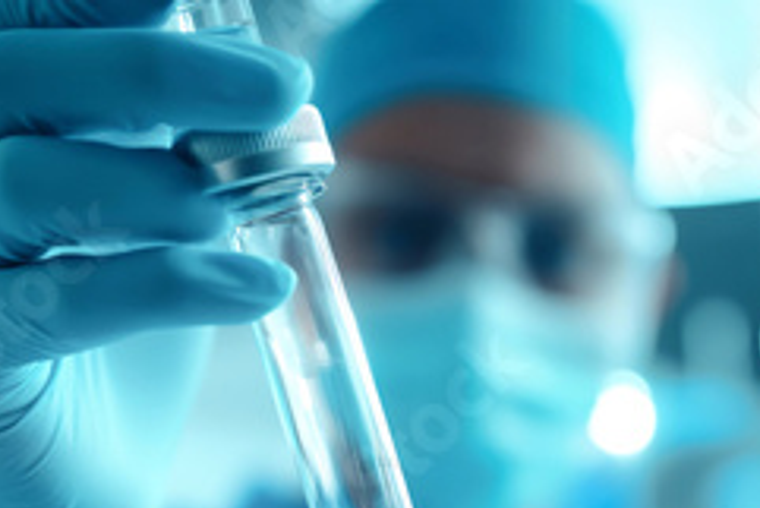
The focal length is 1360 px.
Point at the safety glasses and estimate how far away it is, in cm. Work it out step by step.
Position in the image: (487, 228)
Opposite edges: (320, 203), (670, 247)
Size in the image = √((670 − 320)² + (247 − 203)²) = 353 px
True size ≈ 14.9 cm
Distance from the camera = focal length × true size ÷ size in the image = 1360 × 14.9 ÷ 353 = 57.4 cm
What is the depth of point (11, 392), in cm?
35.2
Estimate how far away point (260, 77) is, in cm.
31.8
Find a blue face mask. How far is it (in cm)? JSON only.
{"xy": [480, 392], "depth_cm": 55.6}
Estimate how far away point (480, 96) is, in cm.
57.6
